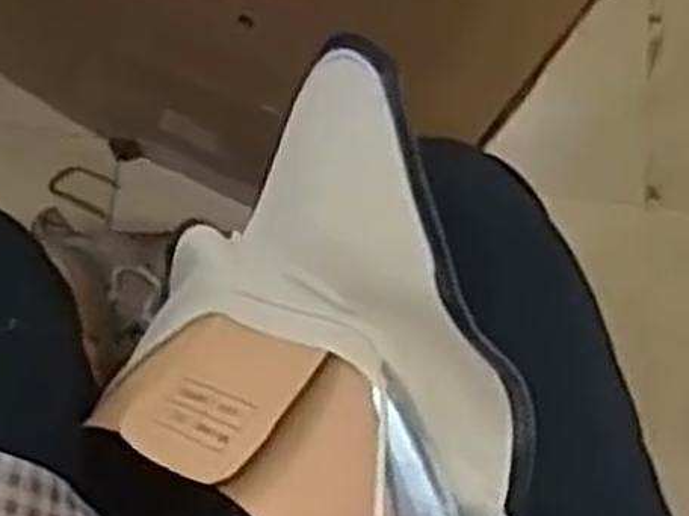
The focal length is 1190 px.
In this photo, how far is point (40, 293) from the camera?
43.8 centimetres

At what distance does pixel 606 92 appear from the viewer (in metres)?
1.162

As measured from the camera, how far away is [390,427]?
385 mm

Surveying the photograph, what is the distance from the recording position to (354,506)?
38.5cm

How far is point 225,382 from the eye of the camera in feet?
1.365

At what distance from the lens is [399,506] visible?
372mm

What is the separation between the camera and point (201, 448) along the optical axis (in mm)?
397

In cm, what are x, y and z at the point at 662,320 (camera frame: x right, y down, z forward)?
(28.0, 5.5, 110.2)

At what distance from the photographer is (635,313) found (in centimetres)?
110.0

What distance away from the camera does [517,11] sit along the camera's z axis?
658 millimetres
